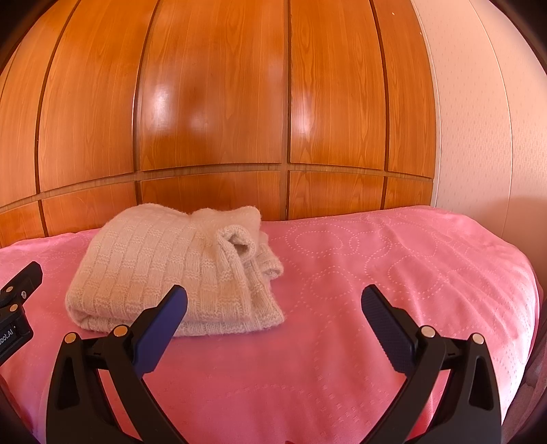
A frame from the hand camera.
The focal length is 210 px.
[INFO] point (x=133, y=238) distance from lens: 21 centimetres.
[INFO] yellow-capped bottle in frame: False.
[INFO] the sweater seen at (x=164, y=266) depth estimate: 19 centimetres.
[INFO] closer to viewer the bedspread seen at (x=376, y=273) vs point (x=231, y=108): The bedspread seen at (x=376, y=273).
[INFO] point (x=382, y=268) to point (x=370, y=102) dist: 55 centimetres.
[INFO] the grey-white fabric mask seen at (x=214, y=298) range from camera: No grey-white fabric mask visible.
